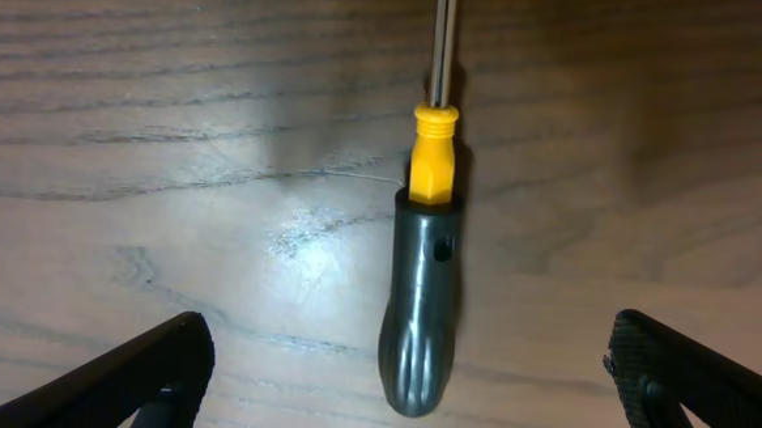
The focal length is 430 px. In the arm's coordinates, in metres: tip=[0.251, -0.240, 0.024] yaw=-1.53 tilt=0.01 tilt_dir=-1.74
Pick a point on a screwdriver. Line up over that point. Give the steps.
Screwdriver: at (425, 258)
Spot straight below the gripper: (401, 287)
Offset right in the picture ≈ 0.005 m
Offset up in the picture ≈ 0.011 m
Picture right, in the arm's axes = (cos(yaw), sin(yaw)) = (cos(-1.53), sin(-1.53)) = (0.041, -0.999)
Picture up, in the arm's axes = (-sin(yaw), cos(yaw)) = (0.999, 0.041)
Move = offset right * picture right + offset up * picture up = 0.005 * (0.041, -0.999) + 0.011 * (0.999, 0.041) = (0.011, -0.005) m
Target = tip + move = (0.251, -0.240) + (0.011, -0.005) = (0.262, -0.245) m
Distance to move = sqrt(0.011^2 + (-0.005)^2) = 0.012 m
Already lined up (within 0.02 m)? 0.012 < 0.02, so yes
